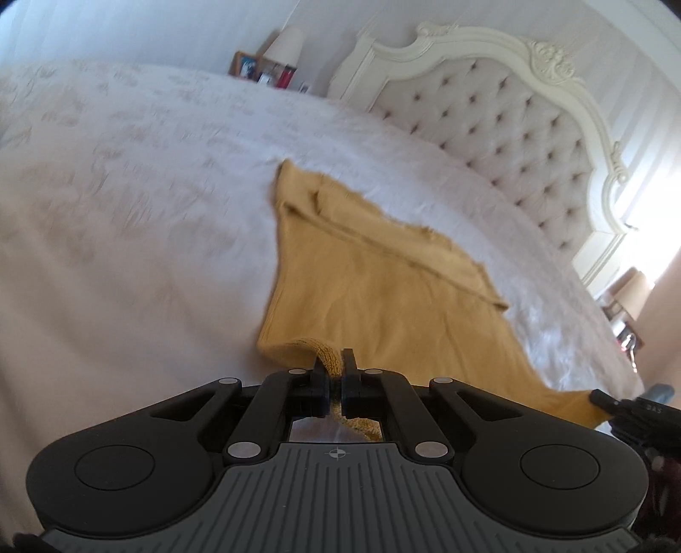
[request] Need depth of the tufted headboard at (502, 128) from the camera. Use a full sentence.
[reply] The camera is separated from the tufted headboard at (502, 128) by 116.3 cm.
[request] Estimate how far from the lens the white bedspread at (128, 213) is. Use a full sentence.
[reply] The estimated depth of the white bedspread at (128, 213) from the camera is 21.0 cm.
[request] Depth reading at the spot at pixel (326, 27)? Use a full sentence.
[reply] The camera sees the spot at pixel (326, 27) at a depth of 131.4 cm.
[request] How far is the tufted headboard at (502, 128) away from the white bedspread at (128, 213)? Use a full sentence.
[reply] The tufted headboard at (502, 128) and the white bedspread at (128, 213) are 147.7 cm apart.
